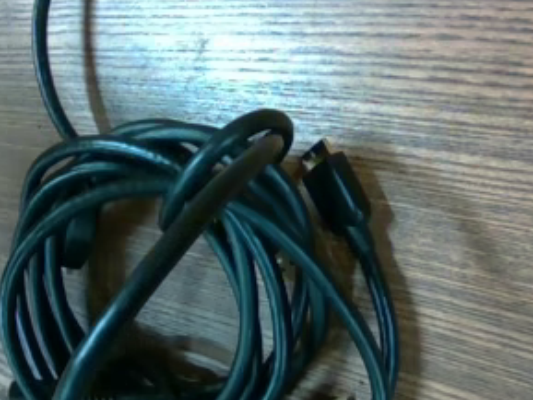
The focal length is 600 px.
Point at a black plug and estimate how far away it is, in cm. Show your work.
Pixel: (331, 179)
Endpoints: (310, 198), (355, 176)
Size in pixels = sqrt((355 - 310)**2 + (198 - 176)**2) = 50 px
Real size ~ 1.4 cm
Distance from the camera = focal length * real size / size in pixels = 600 * 1.4 / 50 = 16.8 cm
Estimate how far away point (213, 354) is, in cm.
21.0
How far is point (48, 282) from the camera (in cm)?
21.4
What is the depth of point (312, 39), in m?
0.183
